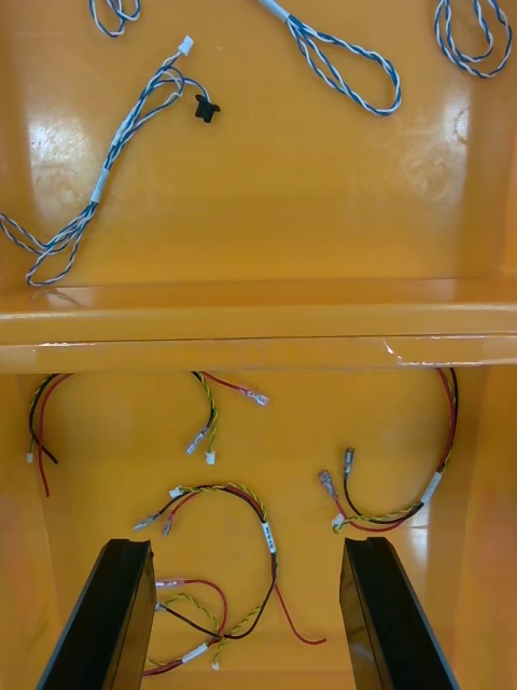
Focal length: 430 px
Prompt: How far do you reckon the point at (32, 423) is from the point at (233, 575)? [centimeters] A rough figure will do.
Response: 18 centimetres

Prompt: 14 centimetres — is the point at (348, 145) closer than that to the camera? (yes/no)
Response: no

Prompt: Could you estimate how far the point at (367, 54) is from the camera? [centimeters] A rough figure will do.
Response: 22 centimetres

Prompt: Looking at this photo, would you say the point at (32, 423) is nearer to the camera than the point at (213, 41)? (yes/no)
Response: no

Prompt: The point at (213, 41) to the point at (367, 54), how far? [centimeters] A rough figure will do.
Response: 8 centimetres

